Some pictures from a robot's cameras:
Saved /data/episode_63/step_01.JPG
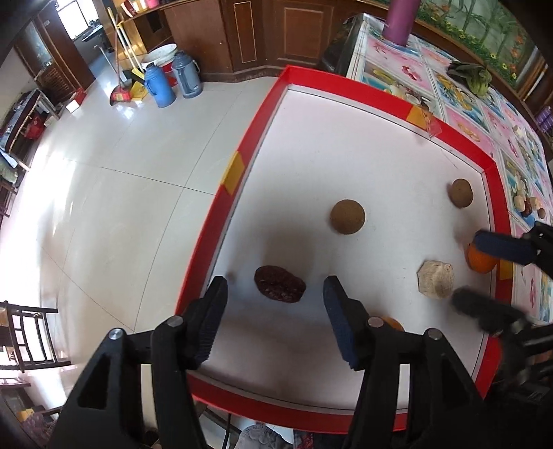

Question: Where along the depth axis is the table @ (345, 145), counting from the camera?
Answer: 15.8 centimeters.

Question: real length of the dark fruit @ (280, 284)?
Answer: 3.0 centimeters.

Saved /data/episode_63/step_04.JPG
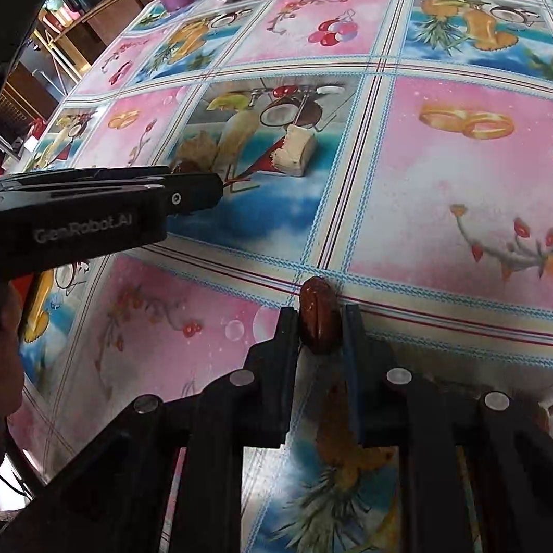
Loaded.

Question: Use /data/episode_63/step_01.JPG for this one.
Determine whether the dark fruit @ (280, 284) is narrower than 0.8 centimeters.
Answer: No.

